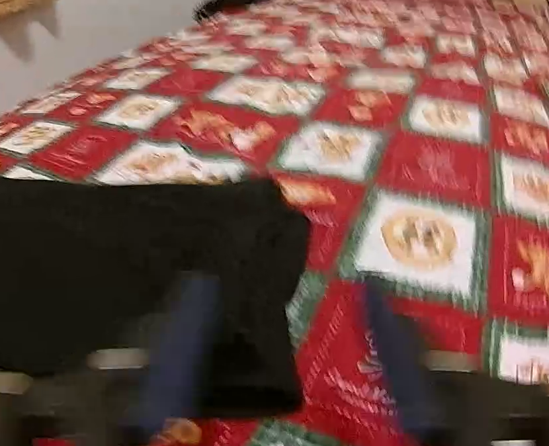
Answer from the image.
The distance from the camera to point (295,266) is 9.0 inches.
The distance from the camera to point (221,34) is 28.6 inches.
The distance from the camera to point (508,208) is 10.1 inches.
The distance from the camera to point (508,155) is 12.3 inches.
